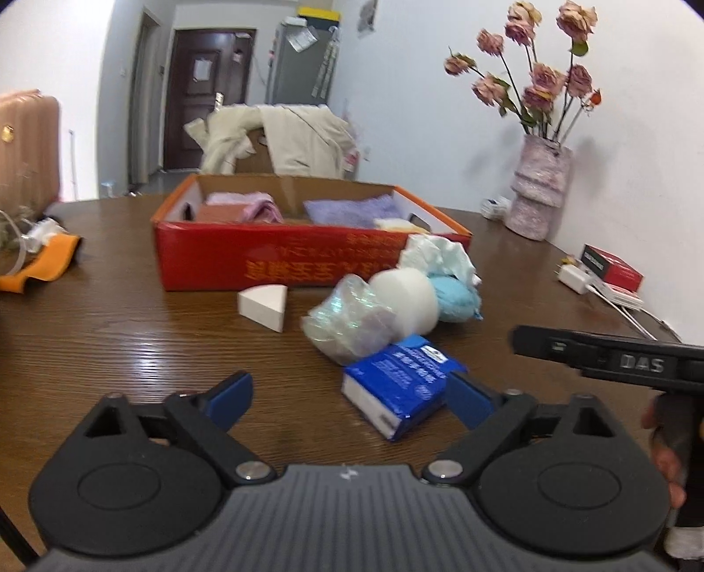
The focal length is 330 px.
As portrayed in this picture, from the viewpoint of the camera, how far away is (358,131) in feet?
6.430

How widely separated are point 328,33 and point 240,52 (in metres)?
1.897

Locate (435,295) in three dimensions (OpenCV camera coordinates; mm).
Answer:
(68, 2, 259)

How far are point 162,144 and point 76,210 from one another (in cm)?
427.2

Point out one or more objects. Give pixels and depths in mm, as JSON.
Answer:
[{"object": "red box", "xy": [282, 260], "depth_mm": 298}, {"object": "table", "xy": [132, 335], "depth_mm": 223}]

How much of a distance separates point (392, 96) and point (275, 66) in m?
1.550

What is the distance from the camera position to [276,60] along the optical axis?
2299 mm

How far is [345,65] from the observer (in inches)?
85.32

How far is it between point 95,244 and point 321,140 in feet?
2.899

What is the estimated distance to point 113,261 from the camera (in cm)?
31.3

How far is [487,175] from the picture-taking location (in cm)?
92.6

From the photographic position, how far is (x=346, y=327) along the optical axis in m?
0.217

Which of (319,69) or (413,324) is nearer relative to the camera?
(413,324)

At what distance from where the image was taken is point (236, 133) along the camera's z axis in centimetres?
96.7

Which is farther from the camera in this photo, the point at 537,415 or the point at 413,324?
the point at 413,324

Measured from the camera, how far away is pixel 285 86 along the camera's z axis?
2.468 metres

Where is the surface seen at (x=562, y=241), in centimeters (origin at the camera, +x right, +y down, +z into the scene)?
(51.7, -12.6, 67.8)

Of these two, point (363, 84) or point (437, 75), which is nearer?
point (437, 75)
